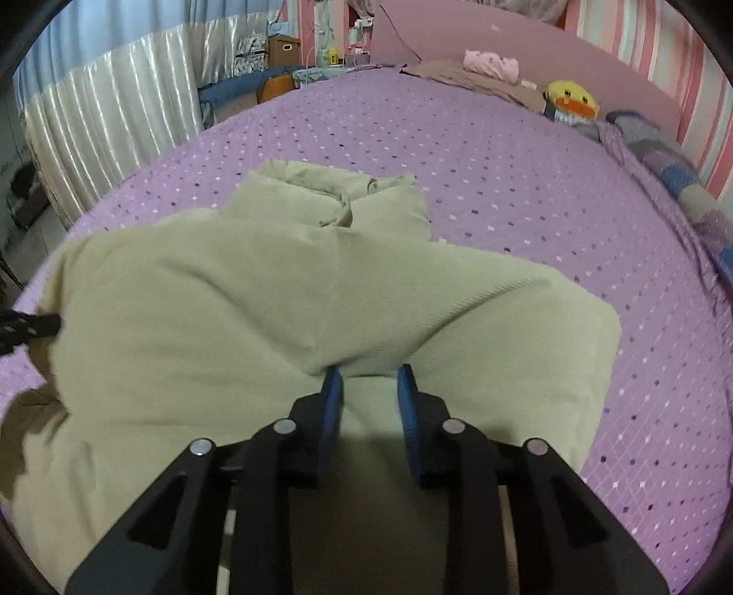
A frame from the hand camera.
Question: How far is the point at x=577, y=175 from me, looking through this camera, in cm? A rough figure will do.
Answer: The depth is 48 cm.

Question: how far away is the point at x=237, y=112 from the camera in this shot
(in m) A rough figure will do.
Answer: Its depth is about 1.32 m.

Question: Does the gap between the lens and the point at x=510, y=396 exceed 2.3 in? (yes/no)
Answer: yes

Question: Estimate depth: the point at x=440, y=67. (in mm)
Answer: The camera is 1014 mm from the point at x=440, y=67.

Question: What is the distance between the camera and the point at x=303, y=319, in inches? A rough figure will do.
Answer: I'd say 5 in.

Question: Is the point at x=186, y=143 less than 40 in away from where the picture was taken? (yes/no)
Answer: yes

